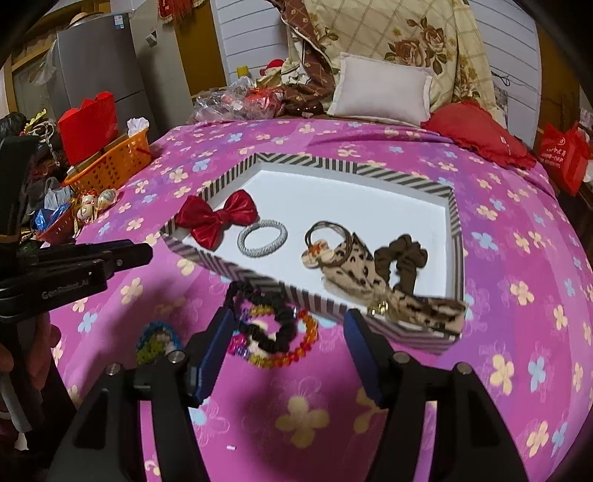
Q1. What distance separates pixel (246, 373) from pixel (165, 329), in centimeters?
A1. 9.3 centimeters.

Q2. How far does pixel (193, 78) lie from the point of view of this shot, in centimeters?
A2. 105.1 centimeters.

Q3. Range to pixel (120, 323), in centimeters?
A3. 20.4 centimeters.

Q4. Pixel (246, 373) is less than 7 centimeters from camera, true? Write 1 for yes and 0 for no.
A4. 0

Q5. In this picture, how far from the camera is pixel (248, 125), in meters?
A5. 0.676 meters.

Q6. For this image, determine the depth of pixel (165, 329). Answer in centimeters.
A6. 19.0 centimeters.

